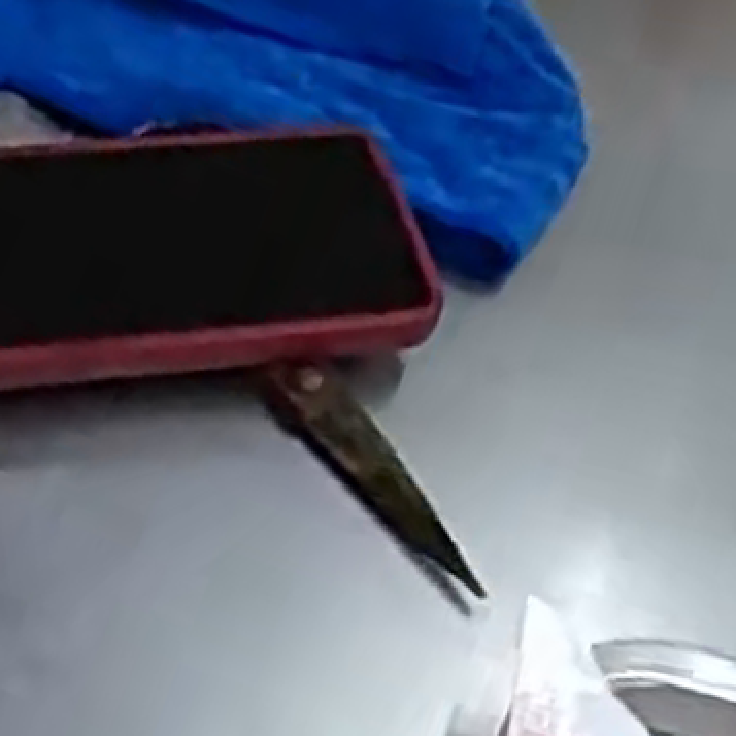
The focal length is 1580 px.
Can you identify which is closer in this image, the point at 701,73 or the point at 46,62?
the point at 46,62

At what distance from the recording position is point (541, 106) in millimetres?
512

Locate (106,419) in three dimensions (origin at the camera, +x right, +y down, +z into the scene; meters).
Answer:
(-0.068, 0.014, 0.409)

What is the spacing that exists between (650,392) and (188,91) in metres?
0.676

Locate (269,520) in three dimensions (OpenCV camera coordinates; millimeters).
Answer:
(-24, 37, 386)

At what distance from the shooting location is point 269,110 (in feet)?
1.630

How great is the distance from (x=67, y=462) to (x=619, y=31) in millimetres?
1052

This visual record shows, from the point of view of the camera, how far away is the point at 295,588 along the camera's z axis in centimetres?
37.5

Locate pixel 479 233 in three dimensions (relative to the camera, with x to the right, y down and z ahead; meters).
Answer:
(0.032, -0.039, 0.459)

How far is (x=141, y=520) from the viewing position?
1.250ft

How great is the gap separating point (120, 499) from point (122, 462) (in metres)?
0.014

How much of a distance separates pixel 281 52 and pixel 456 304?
0.650 m

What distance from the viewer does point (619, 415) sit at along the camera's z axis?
1136mm

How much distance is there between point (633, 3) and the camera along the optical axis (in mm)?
1310

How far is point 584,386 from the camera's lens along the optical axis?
3.726ft

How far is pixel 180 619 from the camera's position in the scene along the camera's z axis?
1.195ft

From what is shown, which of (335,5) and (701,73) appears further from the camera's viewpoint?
(701,73)

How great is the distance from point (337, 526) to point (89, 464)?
63 millimetres

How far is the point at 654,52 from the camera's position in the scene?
1.358 m

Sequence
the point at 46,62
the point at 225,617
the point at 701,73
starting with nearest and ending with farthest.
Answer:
the point at 225,617 → the point at 46,62 → the point at 701,73

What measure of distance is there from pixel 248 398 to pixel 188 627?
2.95 inches

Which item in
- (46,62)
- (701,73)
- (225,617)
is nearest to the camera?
(225,617)

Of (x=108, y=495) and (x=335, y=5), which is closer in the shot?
(x=108, y=495)
